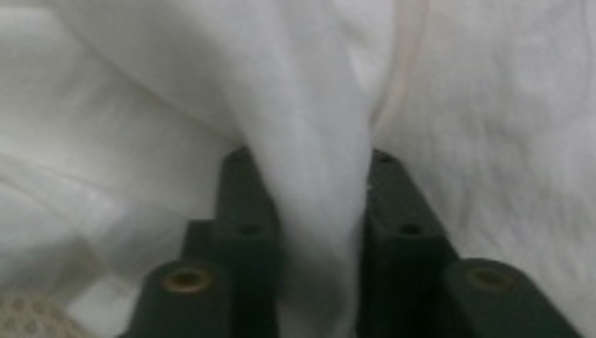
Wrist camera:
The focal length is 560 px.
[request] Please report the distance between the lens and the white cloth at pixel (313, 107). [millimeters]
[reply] 90 mm
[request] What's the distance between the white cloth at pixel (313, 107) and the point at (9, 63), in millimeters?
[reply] 57 mm
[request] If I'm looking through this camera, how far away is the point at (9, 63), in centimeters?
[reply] 10 cm
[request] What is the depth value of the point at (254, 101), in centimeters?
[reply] 9 cm
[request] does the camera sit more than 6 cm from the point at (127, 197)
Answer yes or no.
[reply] Yes
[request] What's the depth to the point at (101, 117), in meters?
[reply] 0.10 m
